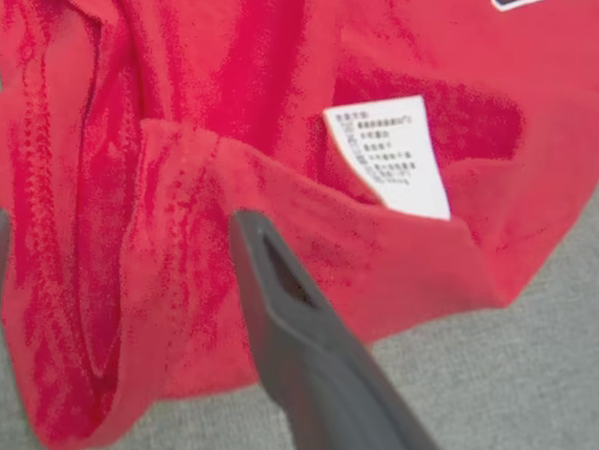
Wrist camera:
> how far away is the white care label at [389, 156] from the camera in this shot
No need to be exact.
About 16 cm.
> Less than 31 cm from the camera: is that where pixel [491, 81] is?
yep
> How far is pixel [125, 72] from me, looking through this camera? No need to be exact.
15 cm from the camera.
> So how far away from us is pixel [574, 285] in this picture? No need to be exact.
That's 22 cm.
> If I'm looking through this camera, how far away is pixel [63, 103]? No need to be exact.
About 14 cm from the camera.
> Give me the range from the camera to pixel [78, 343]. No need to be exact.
Looks like 13 cm.
